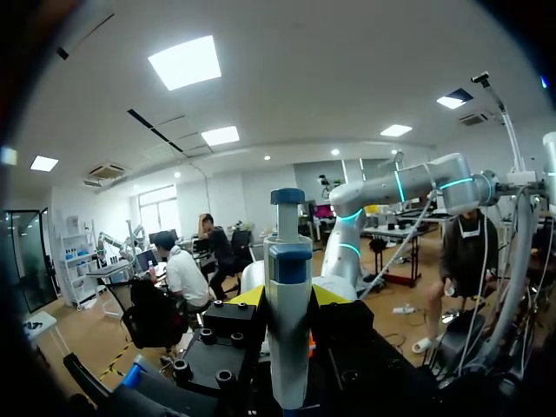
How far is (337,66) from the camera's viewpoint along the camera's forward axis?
143.4 centimetres

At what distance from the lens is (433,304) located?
2.922 ft

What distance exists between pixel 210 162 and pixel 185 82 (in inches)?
106.50

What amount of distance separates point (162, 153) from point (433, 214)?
5.014m

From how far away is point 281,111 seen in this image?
2433 mm

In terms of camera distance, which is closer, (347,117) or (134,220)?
(347,117)

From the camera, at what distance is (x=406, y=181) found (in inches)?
18.12

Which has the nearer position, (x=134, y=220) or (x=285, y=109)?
(x=285, y=109)

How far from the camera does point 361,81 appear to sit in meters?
1.691

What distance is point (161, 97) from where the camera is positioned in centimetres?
132.9

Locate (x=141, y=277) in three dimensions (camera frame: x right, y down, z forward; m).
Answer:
(-1.452, 0.601, 1.342)

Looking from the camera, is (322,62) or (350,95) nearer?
(322,62)

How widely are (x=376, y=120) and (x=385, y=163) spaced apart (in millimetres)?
3141

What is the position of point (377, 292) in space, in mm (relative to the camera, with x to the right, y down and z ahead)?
(1172, 970, 2040)

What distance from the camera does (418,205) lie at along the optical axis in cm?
456.2

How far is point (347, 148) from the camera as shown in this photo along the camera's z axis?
14.636 ft

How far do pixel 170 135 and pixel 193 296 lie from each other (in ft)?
7.630

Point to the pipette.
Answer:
(287, 251)
